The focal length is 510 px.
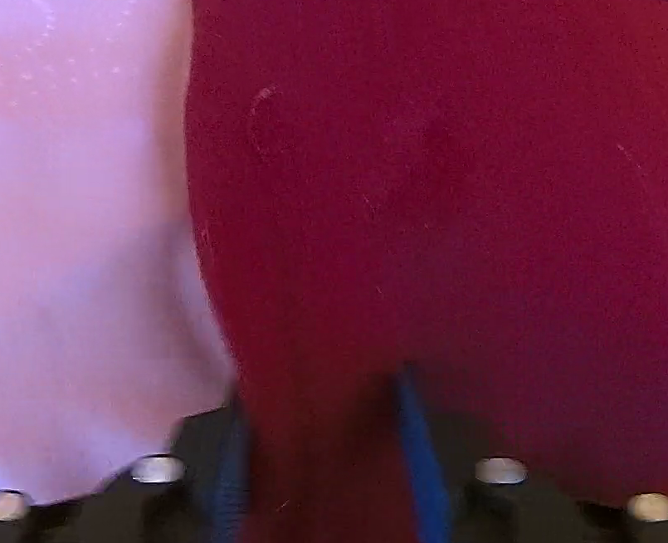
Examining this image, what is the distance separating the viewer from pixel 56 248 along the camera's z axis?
0.124m

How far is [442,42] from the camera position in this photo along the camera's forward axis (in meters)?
0.197

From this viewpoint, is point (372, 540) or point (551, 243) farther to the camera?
point (551, 243)

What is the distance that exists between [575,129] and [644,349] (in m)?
0.092

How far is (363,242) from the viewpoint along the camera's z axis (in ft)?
0.487

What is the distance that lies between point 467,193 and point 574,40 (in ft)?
0.433

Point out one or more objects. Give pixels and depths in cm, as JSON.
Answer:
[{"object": "red garment", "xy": [455, 161], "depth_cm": 16.7}]

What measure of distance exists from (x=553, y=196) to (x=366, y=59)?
0.087 m

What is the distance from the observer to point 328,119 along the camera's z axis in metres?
0.167

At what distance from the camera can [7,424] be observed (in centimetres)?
10.6

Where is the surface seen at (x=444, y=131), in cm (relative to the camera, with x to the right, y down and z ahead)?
(3.9, -4.9, 17.2)

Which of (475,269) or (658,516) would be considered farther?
(475,269)

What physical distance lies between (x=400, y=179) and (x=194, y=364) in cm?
8.5

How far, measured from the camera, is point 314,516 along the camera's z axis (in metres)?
0.113

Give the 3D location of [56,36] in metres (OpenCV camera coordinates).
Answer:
(-0.112, -0.094, 0.168)

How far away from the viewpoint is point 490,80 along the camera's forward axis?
19.1 centimetres

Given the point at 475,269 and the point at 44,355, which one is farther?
the point at 475,269

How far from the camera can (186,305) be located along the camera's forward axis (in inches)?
5.10
